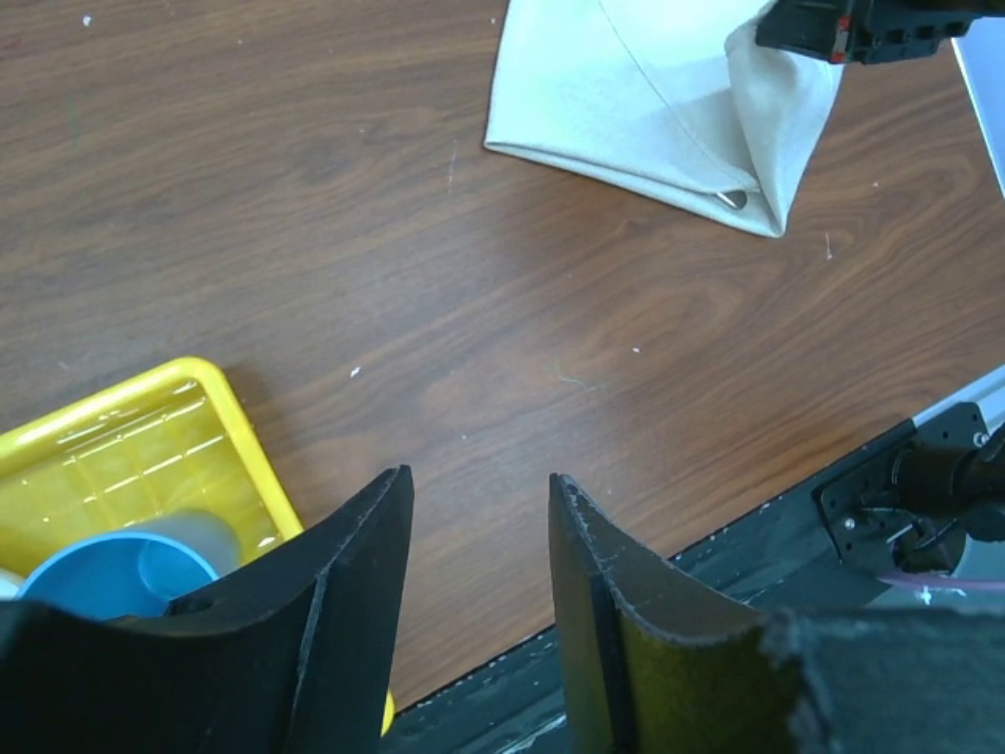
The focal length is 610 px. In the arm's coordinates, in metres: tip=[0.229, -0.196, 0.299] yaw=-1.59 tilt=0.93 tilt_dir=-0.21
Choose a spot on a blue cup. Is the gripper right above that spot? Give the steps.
Blue cup: at (127, 572)
Spot straight below the gripper: (388, 443)
Error right in the picture ~ -0.152 m
Error up in the picture ~ -0.075 m
Picture right, in the arm's axes = (cos(yaw), sin(yaw)) = (cos(-1.59), sin(-1.59)) = (-0.019, -1.000)
Picture up, in the arm's axes = (-sin(yaw), cos(yaw)) = (1.000, -0.019)
Move = error right * picture right + error up * picture up = -0.152 * (-0.019, -1.000) + (-0.075) * (1.000, -0.019) = (-0.072, 0.153) m
Goal = tip + move = (0.229, -0.196) + (-0.072, 0.153) = (0.157, -0.043) m
Length of the move = sqrt((-0.072)**2 + 0.153**2) = 0.169 m
Lined up (within 0.02 m)? 0.169 >= 0.02, so no
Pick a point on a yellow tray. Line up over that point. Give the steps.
Yellow tray: at (162, 443)
Spot straight below the gripper: (388, 443)
Error right in the picture ~ -0.140 m
Error up in the picture ~ 0.000 m
Picture right, in the arm's axes = (cos(yaw), sin(yaw)) = (cos(-1.59), sin(-1.59)) = (-0.019, -1.000)
Picture up, in the arm's axes = (-sin(yaw), cos(yaw)) = (1.000, -0.019)
Move = error right * picture right + error up * picture up = -0.140 * (-0.019, -1.000) + 0.000 * (1.000, -0.019) = (0.003, 0.140) m
Goal = tip + move = (0.229, -0.196) + (0.003, 0.140) = (0.232, -0.056) m
Length of the move = sqrt(0.003**2 + 0.140**2) = 0.140 m
Lined up before moving (within 0.02 m)? 0.140 >= 0.02, so no
